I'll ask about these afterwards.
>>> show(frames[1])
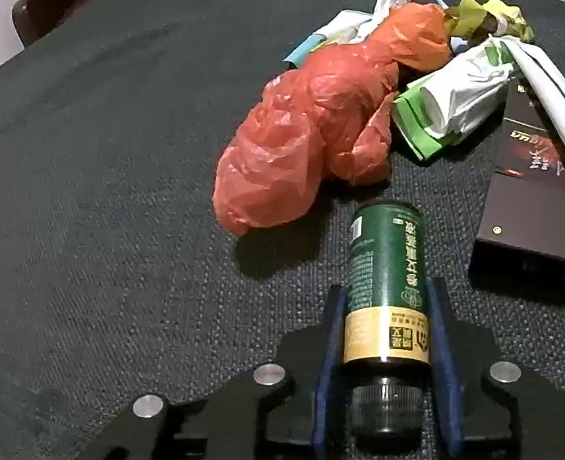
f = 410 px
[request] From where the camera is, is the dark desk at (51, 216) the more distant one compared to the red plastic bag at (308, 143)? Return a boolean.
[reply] True
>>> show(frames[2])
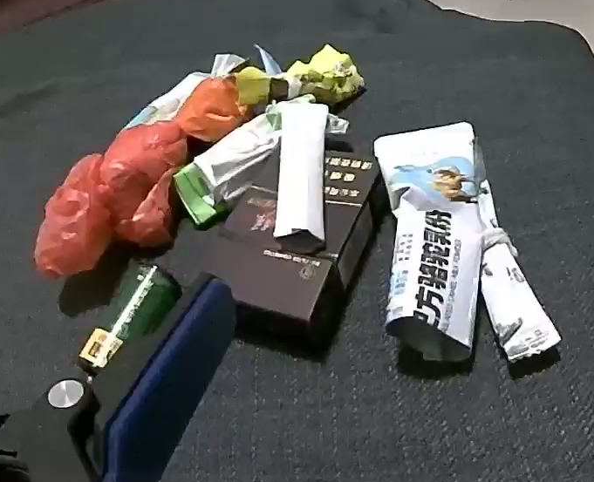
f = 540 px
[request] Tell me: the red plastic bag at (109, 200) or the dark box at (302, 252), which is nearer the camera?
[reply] The dark box
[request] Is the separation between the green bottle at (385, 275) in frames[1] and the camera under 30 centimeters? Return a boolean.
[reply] True
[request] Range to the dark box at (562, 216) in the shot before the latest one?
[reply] ~9.9 centimeters
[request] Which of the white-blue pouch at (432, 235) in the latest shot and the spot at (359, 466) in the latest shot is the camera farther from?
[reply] The white-blue pouch at (432, 235) in the latest shot
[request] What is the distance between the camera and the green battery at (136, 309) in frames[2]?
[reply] ~19.8 centimeters
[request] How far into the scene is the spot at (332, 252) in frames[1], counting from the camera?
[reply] ~14.0 centimeters
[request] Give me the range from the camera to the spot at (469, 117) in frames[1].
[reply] ~14.4 centimeters
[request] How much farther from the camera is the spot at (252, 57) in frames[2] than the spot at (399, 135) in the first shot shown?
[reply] 21.0 centimeters
